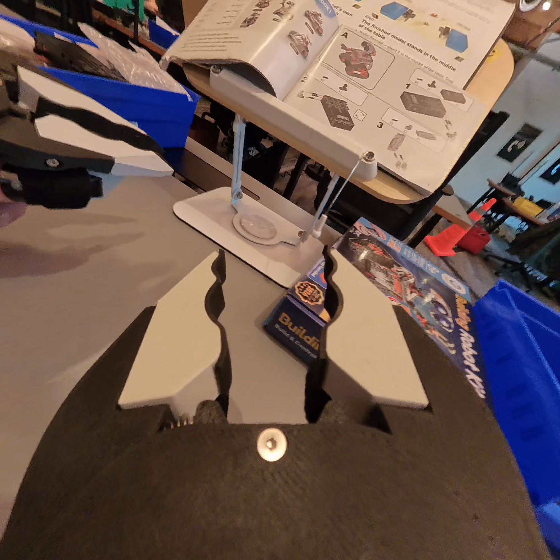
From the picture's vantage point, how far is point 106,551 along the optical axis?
0.124 feet

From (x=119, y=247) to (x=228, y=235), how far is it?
0.14 meters

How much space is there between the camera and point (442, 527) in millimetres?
41

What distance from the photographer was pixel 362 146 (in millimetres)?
254

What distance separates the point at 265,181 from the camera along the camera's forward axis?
6.885ft

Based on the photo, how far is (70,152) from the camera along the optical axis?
0.15m

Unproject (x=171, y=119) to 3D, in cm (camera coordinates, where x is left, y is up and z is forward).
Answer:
(20.0, 29.7, 44.7)

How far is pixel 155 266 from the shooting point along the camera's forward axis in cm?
27.2

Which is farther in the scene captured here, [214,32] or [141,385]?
[214,32]

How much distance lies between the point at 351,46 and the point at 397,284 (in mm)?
284

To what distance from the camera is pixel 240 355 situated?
23.9cm

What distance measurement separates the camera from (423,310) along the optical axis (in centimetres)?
31.4

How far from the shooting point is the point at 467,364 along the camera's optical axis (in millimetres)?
271

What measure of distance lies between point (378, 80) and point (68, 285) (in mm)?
375

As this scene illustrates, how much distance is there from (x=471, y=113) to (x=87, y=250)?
42.8cm

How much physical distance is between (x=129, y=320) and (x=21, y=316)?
0.241ft

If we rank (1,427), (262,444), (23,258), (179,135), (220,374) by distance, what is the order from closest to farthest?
1. (262,444)
2. (220,374)
3. (1,427)
4. (23,258)
5. (179,135)

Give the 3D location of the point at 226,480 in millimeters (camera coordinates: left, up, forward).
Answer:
(10, -36, 45)

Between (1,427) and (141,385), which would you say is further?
(1,427)

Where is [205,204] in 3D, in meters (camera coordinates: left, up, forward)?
(0.121, 0.122, 0.394)

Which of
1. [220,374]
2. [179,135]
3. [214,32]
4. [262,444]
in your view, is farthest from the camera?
[179,135]

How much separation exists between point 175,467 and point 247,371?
19.2cm

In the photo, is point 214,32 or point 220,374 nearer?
point 220,374
